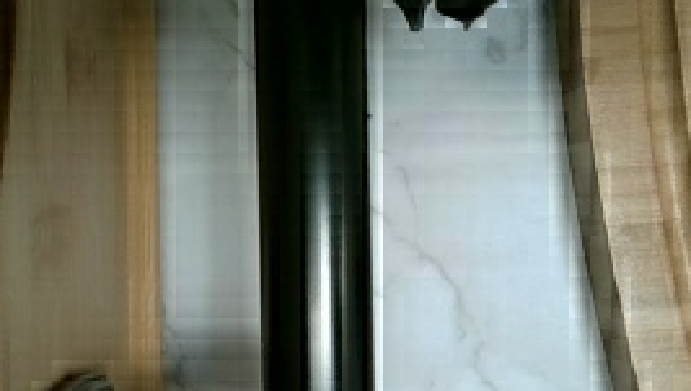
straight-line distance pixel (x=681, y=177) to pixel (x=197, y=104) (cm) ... 13.0
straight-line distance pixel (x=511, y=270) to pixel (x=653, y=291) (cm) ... 3.7
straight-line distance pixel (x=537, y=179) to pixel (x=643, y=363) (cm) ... 5.6
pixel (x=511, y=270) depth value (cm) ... 21.9
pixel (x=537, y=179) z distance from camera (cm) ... 21.8
